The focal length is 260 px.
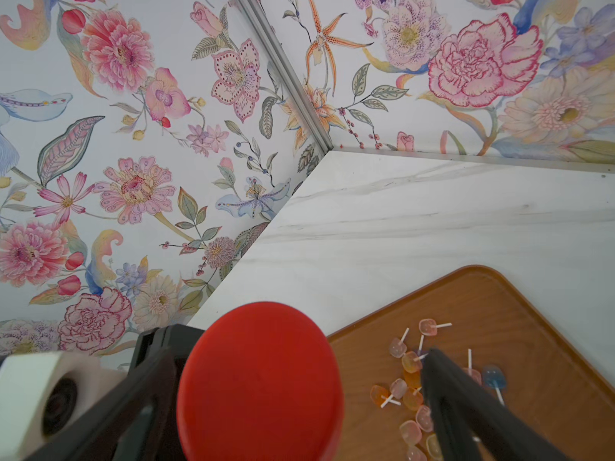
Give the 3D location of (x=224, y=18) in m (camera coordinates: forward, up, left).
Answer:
(0.593, 0.474, 0.199)

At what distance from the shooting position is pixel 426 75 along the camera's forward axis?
0.471m

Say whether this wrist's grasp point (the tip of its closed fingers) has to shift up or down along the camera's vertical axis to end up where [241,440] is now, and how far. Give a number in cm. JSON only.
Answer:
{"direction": "down", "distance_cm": 2.1}

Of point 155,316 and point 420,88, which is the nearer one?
point 420,88

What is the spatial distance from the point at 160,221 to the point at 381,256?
1.715 ft

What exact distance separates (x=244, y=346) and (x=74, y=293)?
66.7 cm

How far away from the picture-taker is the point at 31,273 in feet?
1.635

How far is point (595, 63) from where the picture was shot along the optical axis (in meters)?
0.324

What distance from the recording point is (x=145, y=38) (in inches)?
20.21

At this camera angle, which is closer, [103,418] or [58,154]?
[103,418]

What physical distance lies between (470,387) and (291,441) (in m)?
0.062

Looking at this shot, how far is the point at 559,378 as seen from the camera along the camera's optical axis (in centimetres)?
27.8

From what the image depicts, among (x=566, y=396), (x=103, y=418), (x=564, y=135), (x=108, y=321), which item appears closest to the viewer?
(x=103, y=418)

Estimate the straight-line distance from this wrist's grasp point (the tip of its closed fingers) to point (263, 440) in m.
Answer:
0.025

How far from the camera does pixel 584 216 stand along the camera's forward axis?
1.158ft

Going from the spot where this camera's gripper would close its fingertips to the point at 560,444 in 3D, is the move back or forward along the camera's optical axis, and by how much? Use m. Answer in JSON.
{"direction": "forward", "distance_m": 0.158}

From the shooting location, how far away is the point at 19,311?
19.78 inches

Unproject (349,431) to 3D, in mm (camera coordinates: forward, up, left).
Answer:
(345, -242, -53)

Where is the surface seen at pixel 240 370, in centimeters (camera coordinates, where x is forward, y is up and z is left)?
(10.1, -5.1, 2.7)

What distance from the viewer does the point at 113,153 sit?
1.740 ft

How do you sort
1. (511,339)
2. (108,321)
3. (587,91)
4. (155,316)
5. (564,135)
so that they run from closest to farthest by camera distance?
(511,339) < (587,91) < (564,135) < (108,321) < (155,316)

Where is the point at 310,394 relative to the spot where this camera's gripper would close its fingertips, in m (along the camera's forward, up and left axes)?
(0.005, -0.012, -0.004)

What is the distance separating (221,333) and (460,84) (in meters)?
0.527

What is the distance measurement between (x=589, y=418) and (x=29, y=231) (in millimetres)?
848

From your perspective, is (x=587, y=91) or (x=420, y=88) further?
(x=420, y=88)

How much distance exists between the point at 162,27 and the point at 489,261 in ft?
2.422

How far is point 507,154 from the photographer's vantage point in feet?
1.573
